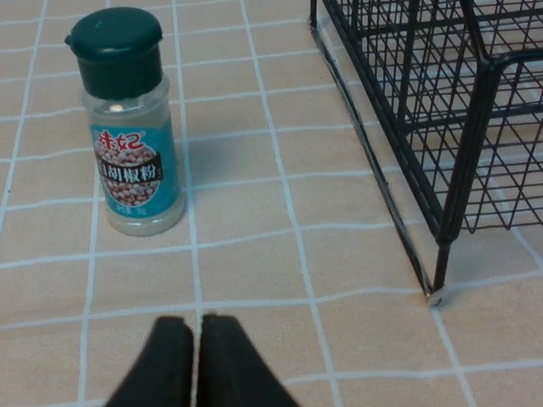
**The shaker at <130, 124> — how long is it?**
approximately 10.7 cm

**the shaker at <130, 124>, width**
approximately 3.5 cm

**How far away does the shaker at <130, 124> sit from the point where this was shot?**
approximately 28.4 cm

